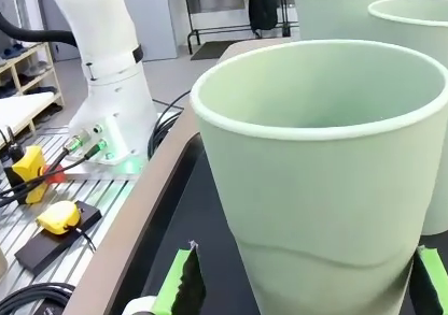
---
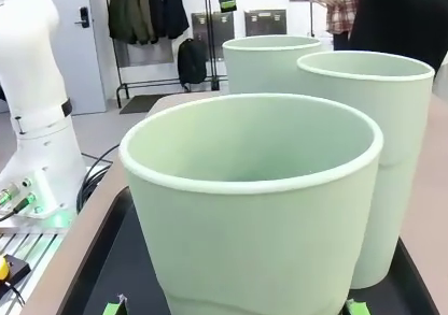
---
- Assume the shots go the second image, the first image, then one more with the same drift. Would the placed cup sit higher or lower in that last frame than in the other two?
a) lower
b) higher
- b) higher
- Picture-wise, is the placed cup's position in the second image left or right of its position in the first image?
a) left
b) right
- a) left
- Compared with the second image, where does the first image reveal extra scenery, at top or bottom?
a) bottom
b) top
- a) bottom
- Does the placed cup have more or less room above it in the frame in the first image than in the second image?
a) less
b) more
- a) less
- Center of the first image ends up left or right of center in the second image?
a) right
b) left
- b) left
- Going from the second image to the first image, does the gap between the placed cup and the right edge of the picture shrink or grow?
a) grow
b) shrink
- b) shrink
